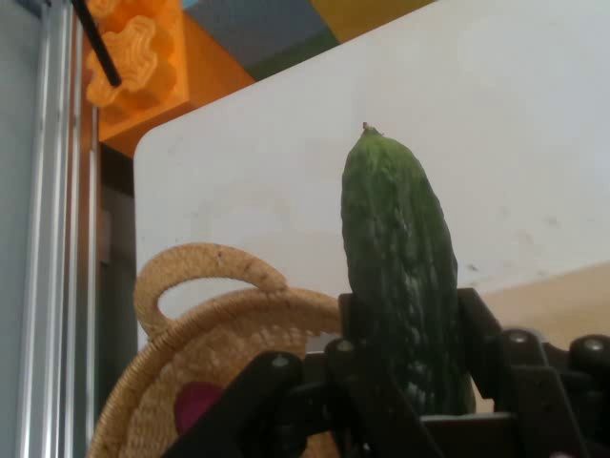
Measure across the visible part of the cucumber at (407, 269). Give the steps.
Real span ≈ 3.2 cm
Opposite edges: (348, 278), (456, 262)
Span in pixels = √((456 − 348)² + (278 − 262)²) = 109 px
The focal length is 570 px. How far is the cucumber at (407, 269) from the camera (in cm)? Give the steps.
Depth = focal length × real span ÷ span in pixels = 570 × 3.2 ÷ 109 = 16.7 cm
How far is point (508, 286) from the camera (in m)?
0.395
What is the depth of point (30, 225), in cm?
64.8
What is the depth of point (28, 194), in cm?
68.5
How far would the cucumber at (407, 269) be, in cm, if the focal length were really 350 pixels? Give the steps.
Depth = focal length × real span ÷ span in pixels = 350 × 3.2 ÷ 109 = 10.3 cm
